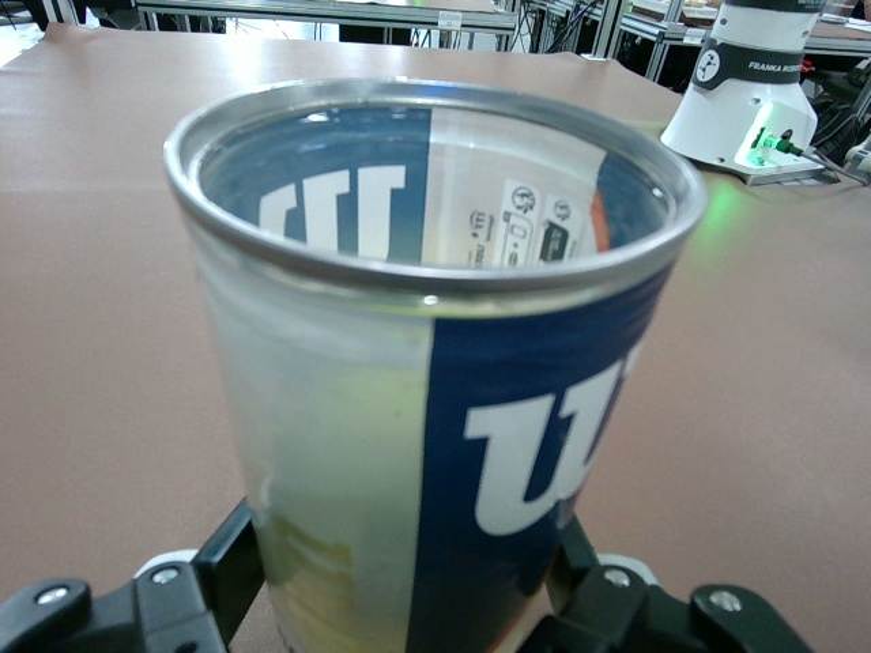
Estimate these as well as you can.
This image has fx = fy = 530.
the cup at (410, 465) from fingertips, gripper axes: 0.2 inches right, then 1.8 inches up, then 2.8 inches back
